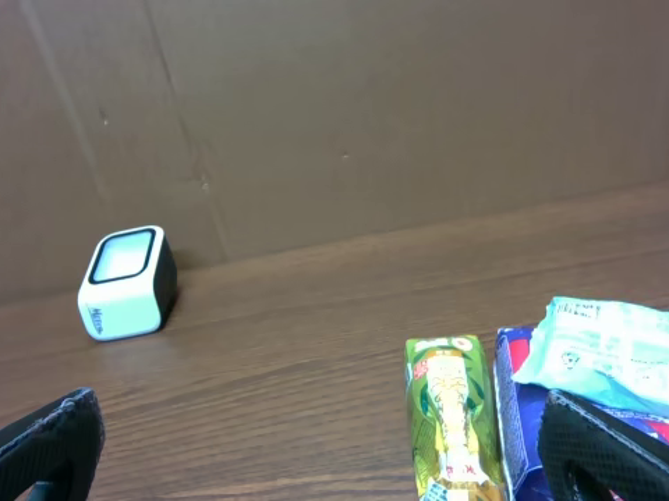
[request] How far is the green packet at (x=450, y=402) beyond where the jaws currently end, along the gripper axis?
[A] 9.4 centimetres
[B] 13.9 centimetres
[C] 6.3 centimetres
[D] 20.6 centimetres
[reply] B
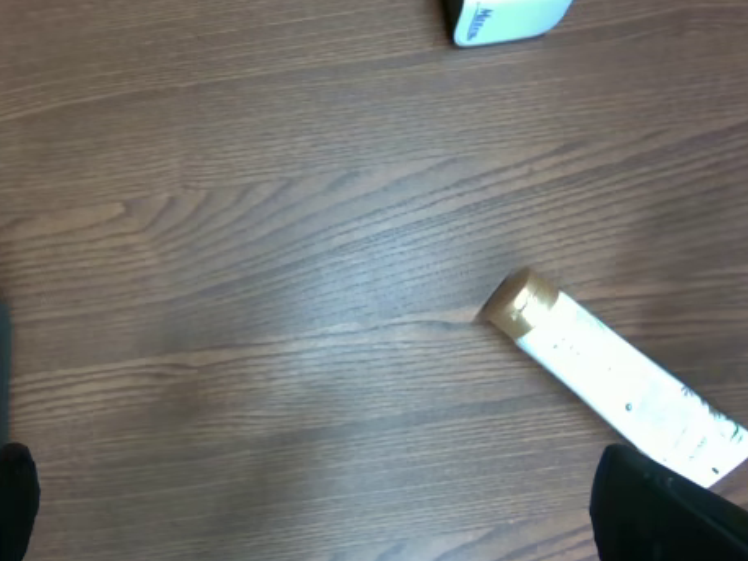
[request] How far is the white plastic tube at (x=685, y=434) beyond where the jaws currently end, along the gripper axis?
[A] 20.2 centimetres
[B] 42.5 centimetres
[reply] A
